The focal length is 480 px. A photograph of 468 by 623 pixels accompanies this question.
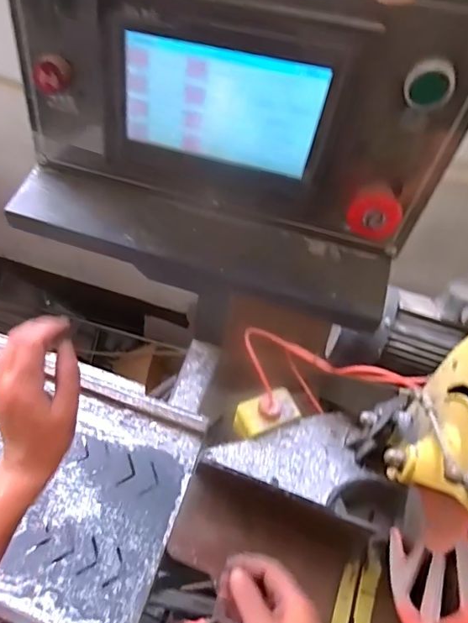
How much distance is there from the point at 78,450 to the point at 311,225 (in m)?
0.589

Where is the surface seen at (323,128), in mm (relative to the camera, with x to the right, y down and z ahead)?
(63, -137, 378)

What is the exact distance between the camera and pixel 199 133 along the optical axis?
40.2cm

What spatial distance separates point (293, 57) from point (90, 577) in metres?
0.733

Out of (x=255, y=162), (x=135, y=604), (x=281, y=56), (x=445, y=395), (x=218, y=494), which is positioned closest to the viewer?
(x=281, y=56)

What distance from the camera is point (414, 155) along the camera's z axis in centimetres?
38.3

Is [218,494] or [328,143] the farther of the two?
[218,494]

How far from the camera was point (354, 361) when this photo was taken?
776 millimetres

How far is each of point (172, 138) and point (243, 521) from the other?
66.2 cm

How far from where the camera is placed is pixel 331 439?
859 millimetres

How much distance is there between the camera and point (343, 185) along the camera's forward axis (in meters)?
0.412

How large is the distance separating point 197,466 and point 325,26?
661 millimetres

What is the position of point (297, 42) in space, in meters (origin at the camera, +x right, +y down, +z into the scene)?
(0.040, -0.185, 0.344)

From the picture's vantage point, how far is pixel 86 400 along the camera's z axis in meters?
0.848

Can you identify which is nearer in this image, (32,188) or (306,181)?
(306,181)

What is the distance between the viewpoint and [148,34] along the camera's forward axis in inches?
13.98

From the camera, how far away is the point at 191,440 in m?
0.838

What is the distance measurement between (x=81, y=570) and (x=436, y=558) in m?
0.499

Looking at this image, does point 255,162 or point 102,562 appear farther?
point 102,562

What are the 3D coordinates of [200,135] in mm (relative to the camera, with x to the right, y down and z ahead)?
(-31, -146, 402)

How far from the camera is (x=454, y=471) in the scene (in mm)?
463

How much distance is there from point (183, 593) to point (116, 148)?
46.71 inches

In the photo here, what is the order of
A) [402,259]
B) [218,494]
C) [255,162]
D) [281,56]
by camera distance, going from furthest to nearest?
[402,259] > [218,494] > [255,162] > [281,56]
